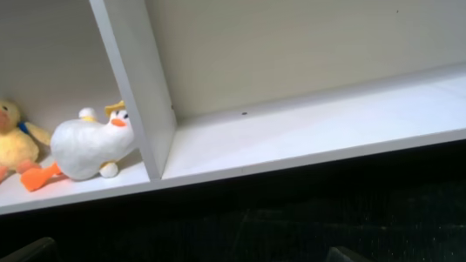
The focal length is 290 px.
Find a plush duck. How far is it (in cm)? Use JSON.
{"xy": [8, 142], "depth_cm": 42.0}
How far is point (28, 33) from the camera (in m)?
0.405
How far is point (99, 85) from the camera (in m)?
0.438
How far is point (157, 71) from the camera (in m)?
0.407
